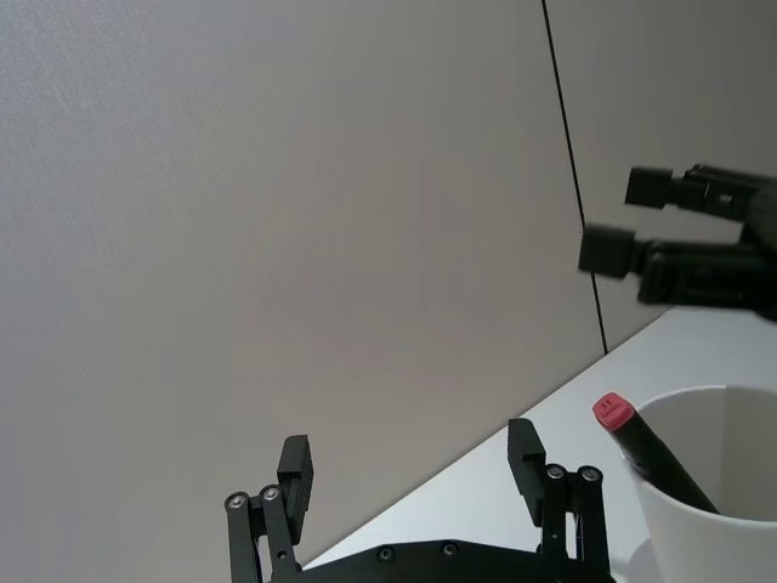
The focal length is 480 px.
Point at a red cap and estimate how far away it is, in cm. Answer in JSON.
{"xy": [613, 412], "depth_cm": 18.9}
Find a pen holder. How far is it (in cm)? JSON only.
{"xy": [716, 550], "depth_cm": 18.2}
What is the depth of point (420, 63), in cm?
36.0
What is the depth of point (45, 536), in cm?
28.1
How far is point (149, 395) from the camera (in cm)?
30.0
